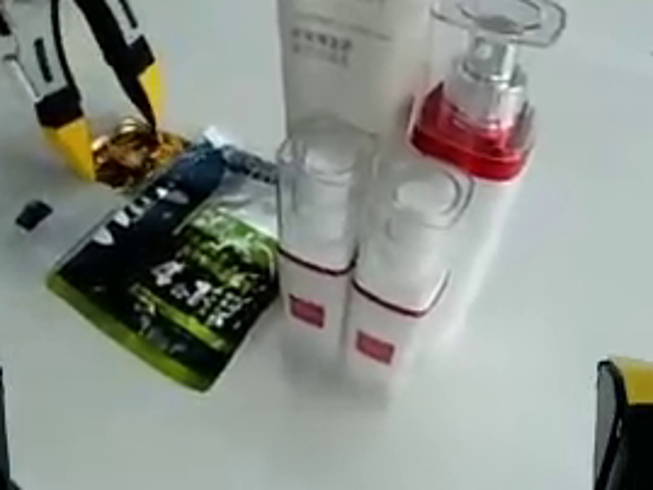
Q1. farther from camera: the spot at column 418, row 134 or the spot at column 290, row 345?
(a) the spot at column 290, row 345 (b) the spot at column 418, row 134
A1. (a)

Q2. Guess how far the spot at column 605, row 214 is from the lens.
(a) 44.7 cm (b) 30.4 cm (c) 20.7 cm (d) 65.8 cm
A2. (b)

Q3. Nearer to camera: the spot at column 496, row 323, or the spot at column 251, row 440?
(a) the spot at column 251, row 440 (b) the spot at column 496, row 323
A3. (a)

Q4. How far away does the spot at column 35, row 20 sit from the point where this was shot?
(a) 23.2 cm (b) 5.3 cm (c) 11.0 cm
A4. (a)

